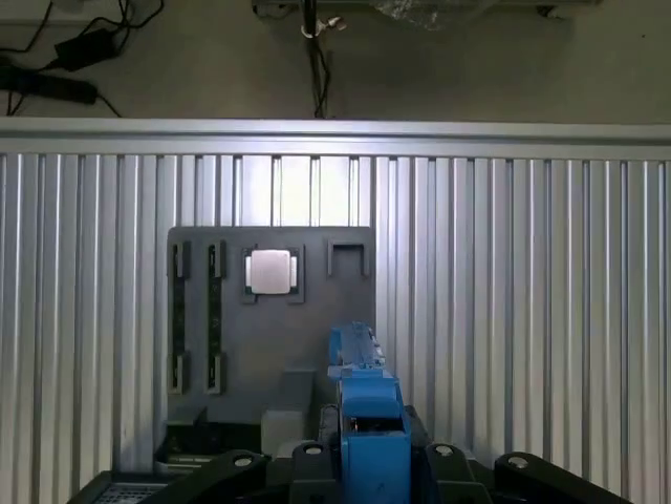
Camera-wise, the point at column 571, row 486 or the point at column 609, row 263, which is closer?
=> Looks like the point at column 571, row 486.
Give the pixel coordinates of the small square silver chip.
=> column 271, row 272
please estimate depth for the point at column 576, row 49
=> 129.5 cm from the camera.
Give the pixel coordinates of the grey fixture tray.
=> column 273, row 347
